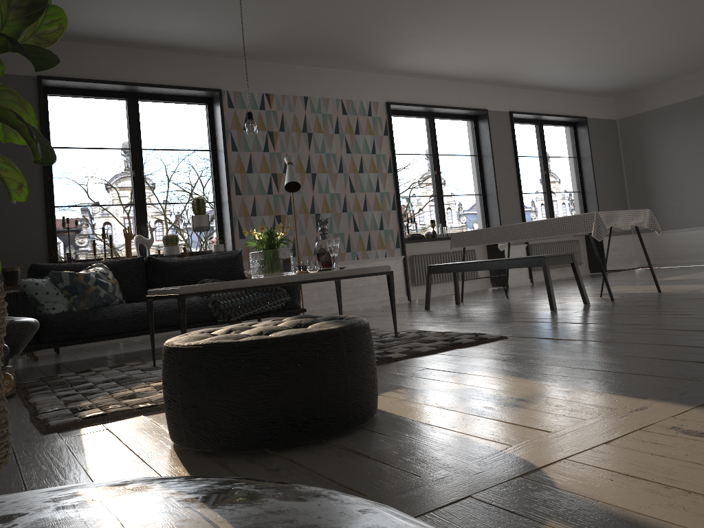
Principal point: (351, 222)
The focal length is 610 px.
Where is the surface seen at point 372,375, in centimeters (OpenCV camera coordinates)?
(7, 51, 202)

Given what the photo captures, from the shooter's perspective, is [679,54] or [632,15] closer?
[632,15]

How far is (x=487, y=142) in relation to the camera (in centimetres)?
894

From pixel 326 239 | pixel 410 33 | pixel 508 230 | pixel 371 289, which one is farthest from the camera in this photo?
pixel 371 289

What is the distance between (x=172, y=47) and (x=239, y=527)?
22.0ft

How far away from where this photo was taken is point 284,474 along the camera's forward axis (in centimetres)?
160

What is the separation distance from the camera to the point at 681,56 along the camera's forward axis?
858 centimetres

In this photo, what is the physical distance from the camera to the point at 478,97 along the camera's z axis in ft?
29.3

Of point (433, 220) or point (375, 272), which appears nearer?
point (375, 272)

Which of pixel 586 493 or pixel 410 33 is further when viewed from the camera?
pixel 410 33

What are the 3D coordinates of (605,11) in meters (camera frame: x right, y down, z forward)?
(2.75, -2.29, 6.60)

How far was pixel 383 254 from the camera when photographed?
25.3ft

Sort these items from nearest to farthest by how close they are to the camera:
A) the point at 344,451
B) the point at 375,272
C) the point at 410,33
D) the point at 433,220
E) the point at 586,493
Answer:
the point at 586,493, the point at 344,451, the point at 375,272, the point at 410,33, the point at 433,220

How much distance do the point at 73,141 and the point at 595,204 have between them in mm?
32142

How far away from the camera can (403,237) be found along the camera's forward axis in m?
7.86

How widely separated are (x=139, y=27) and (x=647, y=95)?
8258 mm

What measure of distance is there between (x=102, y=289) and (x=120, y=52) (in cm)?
283

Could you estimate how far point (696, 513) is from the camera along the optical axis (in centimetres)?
114

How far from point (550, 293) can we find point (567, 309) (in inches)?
8.0

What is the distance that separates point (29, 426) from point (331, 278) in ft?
6.09

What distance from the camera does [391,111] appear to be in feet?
27.2

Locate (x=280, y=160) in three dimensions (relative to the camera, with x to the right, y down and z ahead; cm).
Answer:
(-84, -72, 707)

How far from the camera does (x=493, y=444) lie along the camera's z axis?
1666 millimetres
